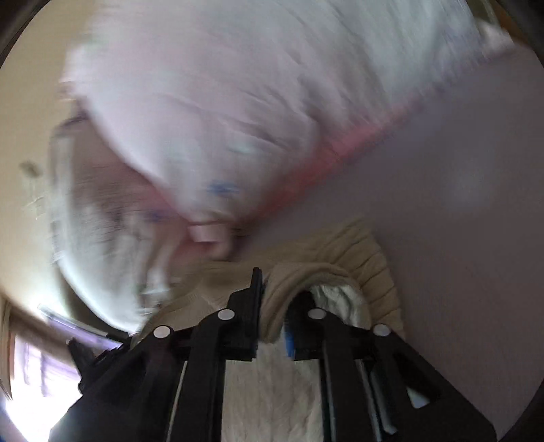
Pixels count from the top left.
Judging from the image, how far is point column 114, row 123 from point column 330, row 53, in cm? Use a full sentence.
Answer: The actual distance between point column 114, row 123 and point column 330, row 53 is close to 22.5 centimeters.
need distance point column 320, row 97 to point column 168, row 144
Report lengths in cm. Use a full sentence.
Answer: The Euclidean distance from point column 320, row 97 to point column 168, row 144 measures 13.8 centimeters.
Which lies at the greater depth: point column 320, row 97 or point column 224, row 349? Use a full sentence.
Answer: Comparing how far point column 320, row 97 and point column 224, row 349 are from the camera, the farther is point column 320, row 97.
distance camera point column 317, row 315
Report lengths in cm. Tell me briefly.
Answer: The depth of point column 317, row 315 is 7.3 centimeters.
Q: distance between point column 307, row 170 and point column 224, row 349, in cm? Use a full sentence.
Answer: The vector from point column 307, row 170 to point column 224, row 349 has a length of 15.5 centimeters.
What distance is point column 330, row 53 from the camera at, in cm? Use a full sentence.
Answer: Point column 330, row 53 has a depth from the camera of 10.7 centimeters.
Give me the range from the camera to point column 307, row 170. Report lengths in cm. Use a full sentence.
Answer: From the viewpoint of this photo, point column 307, row 170 is 18.0 centimeters away.
Camera-to-point column 168, row 144 range, in cm? Use a full sentence.
Answer: From the lens, point column 168, row 144 is about 16.8 centimeters away.
